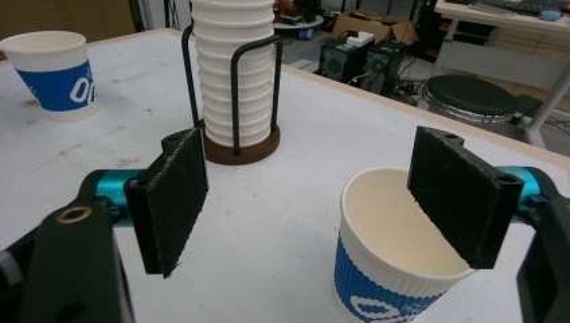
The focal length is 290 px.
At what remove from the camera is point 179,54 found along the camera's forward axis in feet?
1.884

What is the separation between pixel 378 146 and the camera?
0.369 metres

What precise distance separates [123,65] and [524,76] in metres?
1.861

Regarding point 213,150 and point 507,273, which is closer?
point 507,273

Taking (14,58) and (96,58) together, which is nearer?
(14,58)

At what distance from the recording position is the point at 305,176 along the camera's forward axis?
31.5 centimetres

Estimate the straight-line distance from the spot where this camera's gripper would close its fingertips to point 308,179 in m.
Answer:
0.200

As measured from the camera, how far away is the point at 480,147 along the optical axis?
384 millimetres

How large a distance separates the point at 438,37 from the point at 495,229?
2.922 metres

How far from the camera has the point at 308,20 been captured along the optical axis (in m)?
2.950

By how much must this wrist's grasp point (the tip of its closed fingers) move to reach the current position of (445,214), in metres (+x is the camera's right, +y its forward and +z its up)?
(0.042, -0.021, -0.008)

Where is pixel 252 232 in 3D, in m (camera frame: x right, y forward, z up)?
(-0.028, 0.254, -0.061)

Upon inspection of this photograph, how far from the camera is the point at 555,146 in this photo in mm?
1601

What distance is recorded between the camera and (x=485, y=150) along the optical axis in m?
0.379

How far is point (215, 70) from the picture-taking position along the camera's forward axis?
0.905ft

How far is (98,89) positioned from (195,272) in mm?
363

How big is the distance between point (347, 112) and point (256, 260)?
27.9 centimetres

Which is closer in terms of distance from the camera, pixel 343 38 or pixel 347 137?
pixel 347 137

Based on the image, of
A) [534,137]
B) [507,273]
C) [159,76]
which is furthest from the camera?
[534,137]

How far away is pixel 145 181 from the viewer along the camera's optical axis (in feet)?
0.235

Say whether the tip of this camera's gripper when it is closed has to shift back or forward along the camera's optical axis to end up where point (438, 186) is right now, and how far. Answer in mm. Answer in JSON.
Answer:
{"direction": "back", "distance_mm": 18}

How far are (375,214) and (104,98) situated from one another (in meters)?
0.412

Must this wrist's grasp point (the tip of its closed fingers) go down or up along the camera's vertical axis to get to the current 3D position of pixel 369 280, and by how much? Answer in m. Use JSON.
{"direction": "down", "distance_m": 0.055}

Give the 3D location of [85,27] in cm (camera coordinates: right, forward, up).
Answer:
(-115.0, 167.1, 77.5)

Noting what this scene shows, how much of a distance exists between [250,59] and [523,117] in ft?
6.639

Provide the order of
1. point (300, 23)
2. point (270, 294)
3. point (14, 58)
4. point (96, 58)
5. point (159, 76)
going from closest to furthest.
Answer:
point (270, 294), point (14, 58), point (159, 76), point (96, 58), point (300, 23)

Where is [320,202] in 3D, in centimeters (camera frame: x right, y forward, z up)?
(3.6, 28.6, -4.0)
